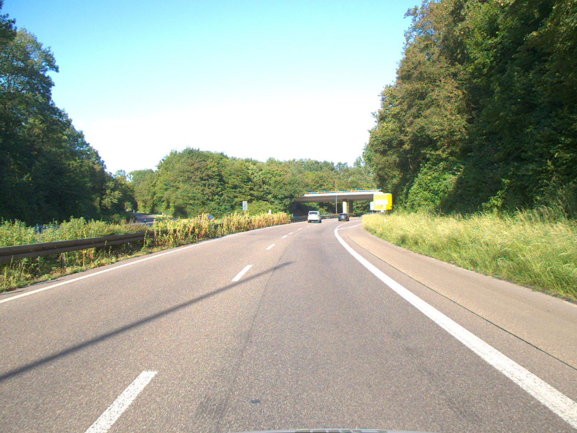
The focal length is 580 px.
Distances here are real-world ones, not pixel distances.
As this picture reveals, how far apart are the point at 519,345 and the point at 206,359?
3732mm

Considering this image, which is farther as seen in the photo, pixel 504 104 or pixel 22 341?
pixel 504 104

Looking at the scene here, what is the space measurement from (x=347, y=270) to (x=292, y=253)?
21.7ft

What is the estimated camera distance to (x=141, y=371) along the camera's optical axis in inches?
227

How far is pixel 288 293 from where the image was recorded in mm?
11509

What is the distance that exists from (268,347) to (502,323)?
3609 mm

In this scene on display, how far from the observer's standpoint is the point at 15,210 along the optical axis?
55.5 m

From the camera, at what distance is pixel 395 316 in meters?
8.88

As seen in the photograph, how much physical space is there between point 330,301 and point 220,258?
9708mm

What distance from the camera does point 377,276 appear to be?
14.5 meters

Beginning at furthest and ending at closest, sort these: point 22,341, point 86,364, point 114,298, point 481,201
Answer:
point 481,201 > point 114,298 > point 22,341 > point 86,364

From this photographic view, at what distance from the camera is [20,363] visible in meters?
6.01

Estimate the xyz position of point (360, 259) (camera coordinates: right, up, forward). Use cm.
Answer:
(242, -140, 1958)

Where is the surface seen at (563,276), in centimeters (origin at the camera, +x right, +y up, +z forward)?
(540, -111, 1124)

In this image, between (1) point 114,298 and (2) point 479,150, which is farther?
(2) point 479,150

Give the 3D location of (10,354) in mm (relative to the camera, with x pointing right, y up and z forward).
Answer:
(-3035, -1436, 6492)

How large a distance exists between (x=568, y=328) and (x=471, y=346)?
1946mm

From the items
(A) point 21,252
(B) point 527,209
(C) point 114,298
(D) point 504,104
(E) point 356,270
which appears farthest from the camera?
(D) point 504,104

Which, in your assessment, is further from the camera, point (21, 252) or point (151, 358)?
point (21, 252)

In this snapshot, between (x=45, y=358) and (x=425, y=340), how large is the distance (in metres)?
4.38

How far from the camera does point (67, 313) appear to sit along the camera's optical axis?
29.4 feet

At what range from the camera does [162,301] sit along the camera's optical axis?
33.5ft

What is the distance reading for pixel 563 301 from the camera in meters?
10.4
